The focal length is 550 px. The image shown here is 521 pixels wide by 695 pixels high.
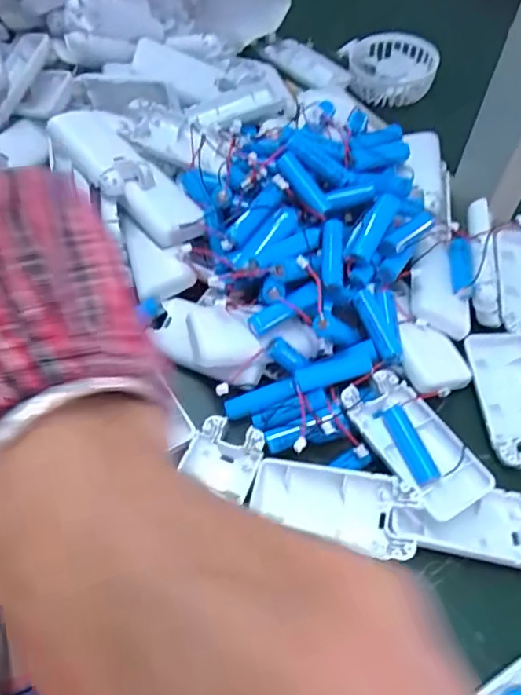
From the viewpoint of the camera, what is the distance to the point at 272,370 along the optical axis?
1.215 feet

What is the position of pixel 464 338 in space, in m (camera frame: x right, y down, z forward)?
(0.139, -0.006, 0.383)

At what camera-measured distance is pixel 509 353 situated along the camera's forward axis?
385 millimetres

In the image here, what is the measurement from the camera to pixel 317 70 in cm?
57.9

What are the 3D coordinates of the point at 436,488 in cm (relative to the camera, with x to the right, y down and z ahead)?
(10.0, 8.0, 31.6)

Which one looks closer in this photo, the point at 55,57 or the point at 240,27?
the point at 55,57

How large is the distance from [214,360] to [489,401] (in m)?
0.180

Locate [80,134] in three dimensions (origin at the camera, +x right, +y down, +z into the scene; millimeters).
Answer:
(-142, -168, 439)

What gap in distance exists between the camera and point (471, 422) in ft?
1.202

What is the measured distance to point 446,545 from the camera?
11.78 inches

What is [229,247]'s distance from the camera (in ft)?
1.217

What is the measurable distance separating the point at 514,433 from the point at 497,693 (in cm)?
15.0

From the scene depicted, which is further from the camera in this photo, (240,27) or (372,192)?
(240,27)

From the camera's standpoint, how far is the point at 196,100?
48.5 centimetres

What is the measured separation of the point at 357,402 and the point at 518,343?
0.130 metres

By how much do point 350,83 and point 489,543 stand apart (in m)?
0.447

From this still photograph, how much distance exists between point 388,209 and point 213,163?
150 mm

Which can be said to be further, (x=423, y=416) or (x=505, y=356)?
(x=505, y=356)

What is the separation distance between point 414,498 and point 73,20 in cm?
46.6

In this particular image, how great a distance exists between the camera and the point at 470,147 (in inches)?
16.33

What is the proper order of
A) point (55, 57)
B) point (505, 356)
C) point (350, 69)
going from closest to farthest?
point (505, 356)
point (55, 57)
point (350, 69)

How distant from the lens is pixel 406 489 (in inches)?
11.92

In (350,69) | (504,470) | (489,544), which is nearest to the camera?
(489,544)
